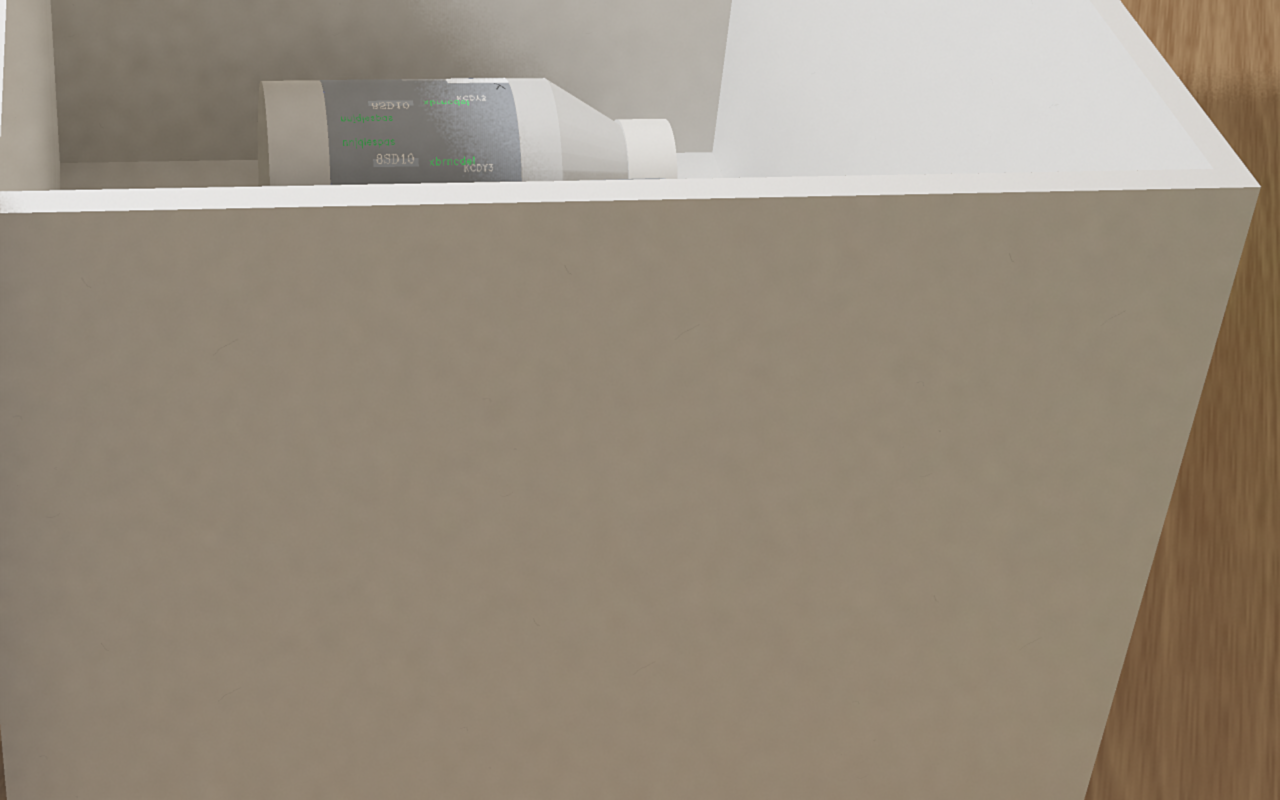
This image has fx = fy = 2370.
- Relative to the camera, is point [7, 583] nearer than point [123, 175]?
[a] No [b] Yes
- b
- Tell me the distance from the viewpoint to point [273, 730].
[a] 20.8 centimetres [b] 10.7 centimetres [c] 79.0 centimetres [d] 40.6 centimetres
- d
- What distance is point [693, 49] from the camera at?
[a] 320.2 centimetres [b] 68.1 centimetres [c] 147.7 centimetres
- b
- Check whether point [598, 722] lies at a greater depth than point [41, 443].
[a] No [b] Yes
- b
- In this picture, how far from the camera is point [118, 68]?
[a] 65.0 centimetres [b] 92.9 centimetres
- a
